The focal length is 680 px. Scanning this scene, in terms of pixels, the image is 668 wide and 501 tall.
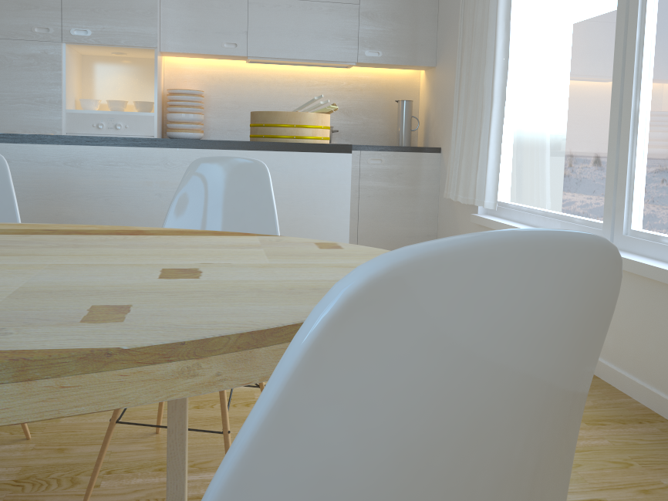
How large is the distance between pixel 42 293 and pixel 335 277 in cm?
45

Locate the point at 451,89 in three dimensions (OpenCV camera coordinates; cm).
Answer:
(82, -112, 469)

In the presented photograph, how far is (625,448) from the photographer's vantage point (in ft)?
7.34

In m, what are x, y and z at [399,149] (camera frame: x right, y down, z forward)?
(0.47, -0.73, 4.86)

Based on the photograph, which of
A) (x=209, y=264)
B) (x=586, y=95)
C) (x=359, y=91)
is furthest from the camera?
(x=359, y=91)

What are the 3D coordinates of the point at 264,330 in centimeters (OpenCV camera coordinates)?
(-8, 9, 83)

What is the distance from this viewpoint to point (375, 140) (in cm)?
542

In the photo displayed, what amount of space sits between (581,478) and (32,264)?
1.64 meters

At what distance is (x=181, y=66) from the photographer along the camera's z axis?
5.08 meters

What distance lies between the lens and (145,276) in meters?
1.11

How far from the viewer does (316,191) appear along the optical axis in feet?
9.82

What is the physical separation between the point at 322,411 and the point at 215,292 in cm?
66

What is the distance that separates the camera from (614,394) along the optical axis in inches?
107

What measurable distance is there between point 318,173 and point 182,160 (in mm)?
582

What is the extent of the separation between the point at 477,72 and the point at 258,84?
1.89m

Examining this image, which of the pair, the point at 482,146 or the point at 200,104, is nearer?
the point at 482,146

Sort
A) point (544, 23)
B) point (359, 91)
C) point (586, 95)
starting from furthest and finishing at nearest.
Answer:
point (359, 91)
point (544, 23)
point (586, 95)

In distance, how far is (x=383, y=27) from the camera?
4.91m

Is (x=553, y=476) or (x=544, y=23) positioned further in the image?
(x=544, y=23)

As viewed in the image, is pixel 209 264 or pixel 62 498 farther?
pixel 62 498

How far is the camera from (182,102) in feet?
15.9

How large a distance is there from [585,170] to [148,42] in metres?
2.91

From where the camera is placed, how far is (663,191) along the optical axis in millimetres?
2627
